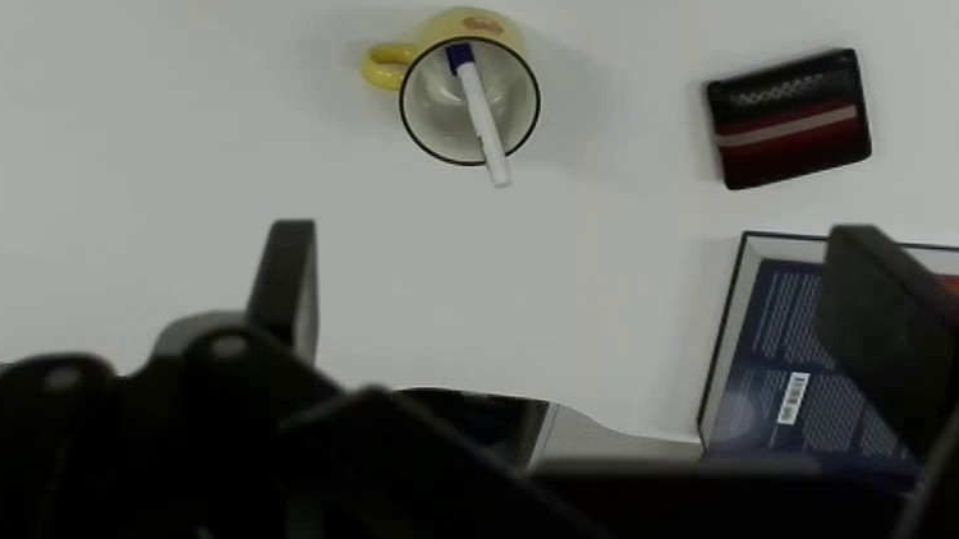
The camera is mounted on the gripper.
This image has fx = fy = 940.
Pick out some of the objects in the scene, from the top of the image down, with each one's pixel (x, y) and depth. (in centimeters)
yellow mug: [434, 110]; 70.5 cm
black striped wallet: [793, 119]; 69.6 cm

